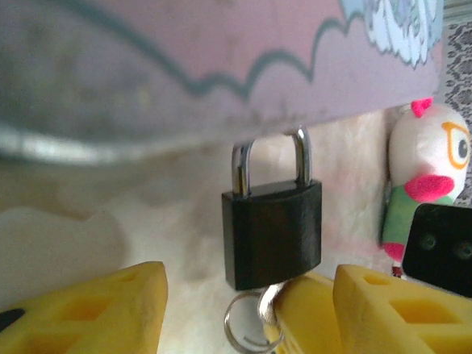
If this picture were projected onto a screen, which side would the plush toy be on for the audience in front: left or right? right
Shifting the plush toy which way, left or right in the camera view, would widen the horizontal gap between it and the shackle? right
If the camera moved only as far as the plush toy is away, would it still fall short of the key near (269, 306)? no
